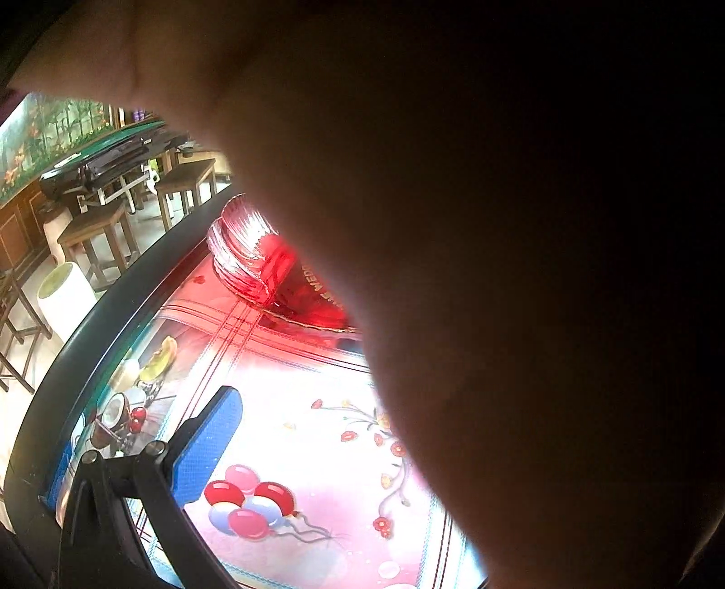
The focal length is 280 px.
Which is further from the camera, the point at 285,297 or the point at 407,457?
the point at 285,297

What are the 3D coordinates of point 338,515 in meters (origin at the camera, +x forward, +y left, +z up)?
(0.106, 0.010, -0.099)

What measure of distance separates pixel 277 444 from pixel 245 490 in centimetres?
3.1

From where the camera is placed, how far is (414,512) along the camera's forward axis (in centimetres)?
11.0

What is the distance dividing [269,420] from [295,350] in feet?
0.163

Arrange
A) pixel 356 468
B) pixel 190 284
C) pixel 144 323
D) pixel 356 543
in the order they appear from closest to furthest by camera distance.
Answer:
pixel 356 543 < pixel 356 468 < pixel 144 323 < pixel 190 284

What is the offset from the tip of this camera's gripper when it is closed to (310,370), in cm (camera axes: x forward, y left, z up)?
(3.2, 2.9, -0.3)

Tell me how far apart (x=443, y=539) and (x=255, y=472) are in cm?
10.1

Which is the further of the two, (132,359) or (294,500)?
(132,359)

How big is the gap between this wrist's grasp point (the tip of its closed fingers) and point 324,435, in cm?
3.7

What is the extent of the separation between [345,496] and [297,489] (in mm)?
24

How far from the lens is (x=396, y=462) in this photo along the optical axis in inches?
5.09

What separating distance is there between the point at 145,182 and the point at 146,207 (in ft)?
1.851

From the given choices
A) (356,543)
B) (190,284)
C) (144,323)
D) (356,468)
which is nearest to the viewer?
(356,543)

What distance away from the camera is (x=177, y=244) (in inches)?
9.04

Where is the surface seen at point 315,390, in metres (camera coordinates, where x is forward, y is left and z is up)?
(0.154, 0.025, -0.047)

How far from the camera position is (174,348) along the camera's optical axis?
0.151 meters

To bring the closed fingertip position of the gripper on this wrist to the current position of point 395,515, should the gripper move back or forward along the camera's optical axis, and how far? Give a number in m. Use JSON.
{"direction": "back", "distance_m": 0.022}

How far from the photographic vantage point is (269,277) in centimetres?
20.0

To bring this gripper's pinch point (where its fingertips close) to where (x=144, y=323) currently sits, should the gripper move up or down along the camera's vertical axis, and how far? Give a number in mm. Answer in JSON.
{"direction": "up", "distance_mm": 23}

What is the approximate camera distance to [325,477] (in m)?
0.119

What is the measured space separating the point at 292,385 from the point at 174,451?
94 millimetres

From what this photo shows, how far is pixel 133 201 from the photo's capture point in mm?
1645

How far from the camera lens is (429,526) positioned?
10.5cm

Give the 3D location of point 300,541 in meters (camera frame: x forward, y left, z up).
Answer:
(0.093, 0.027, -0.108)

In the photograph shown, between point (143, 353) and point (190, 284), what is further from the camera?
point (190, 284)

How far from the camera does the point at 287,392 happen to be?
0.150 metres
